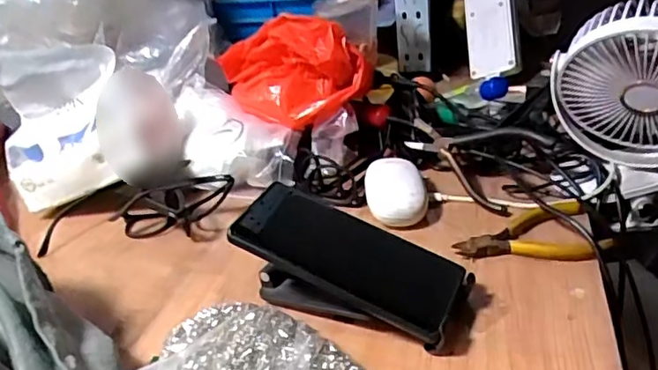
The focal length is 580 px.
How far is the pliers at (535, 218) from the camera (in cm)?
48.8
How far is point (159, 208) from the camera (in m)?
0.531
